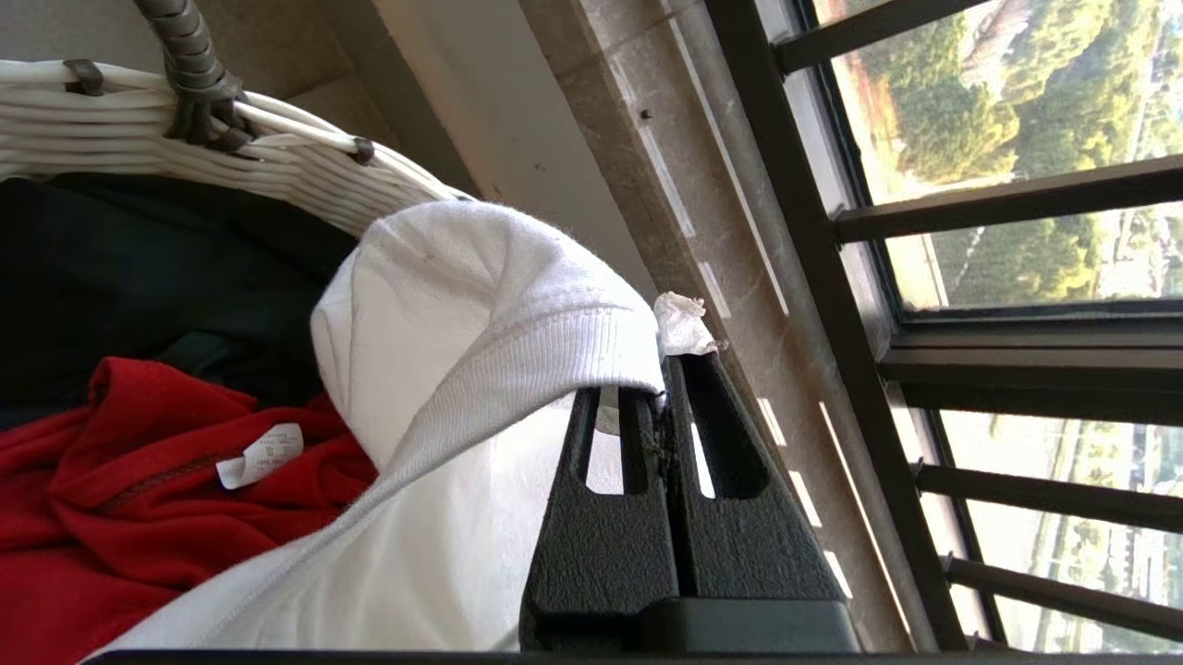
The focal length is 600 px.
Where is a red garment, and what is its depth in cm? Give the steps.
Pixel: (139, 481)
Edge pixels: (89, 390), (197, 584)
Apparent size = √((197 - 89)² + (584 - 390)²) = 222 px
Physical size ≈ 6.1 cm
Depth = focal length × physical size / apparent size = 600 × 6.1 / 222 = 16.5 cm
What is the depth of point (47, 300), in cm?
17.1
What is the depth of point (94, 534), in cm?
15.6
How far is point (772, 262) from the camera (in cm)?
44.9
